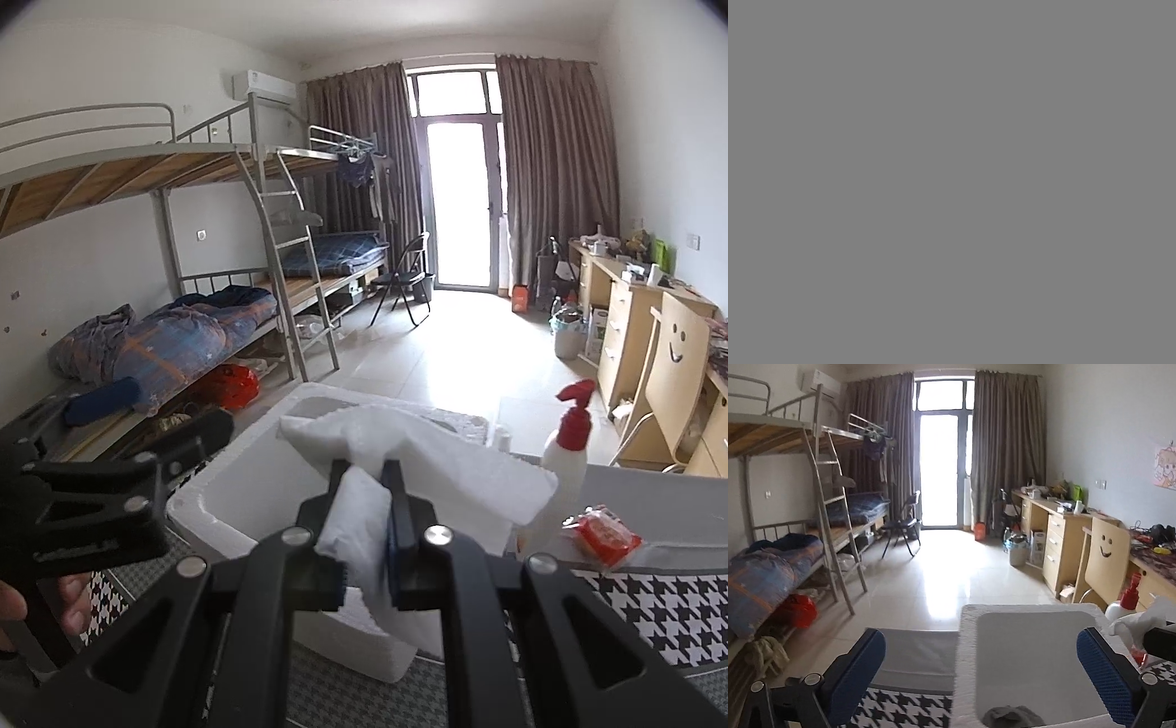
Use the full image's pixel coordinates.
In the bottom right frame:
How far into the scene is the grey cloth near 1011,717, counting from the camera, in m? Roughly 0.20 m
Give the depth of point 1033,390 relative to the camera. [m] Roughly 2.98 m
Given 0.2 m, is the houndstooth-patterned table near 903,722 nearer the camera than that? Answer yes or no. No
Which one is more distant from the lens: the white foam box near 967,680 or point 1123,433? Point 1123,433
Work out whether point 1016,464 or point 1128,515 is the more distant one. Point 1016,464
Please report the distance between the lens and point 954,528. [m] Roughly 3.93 m
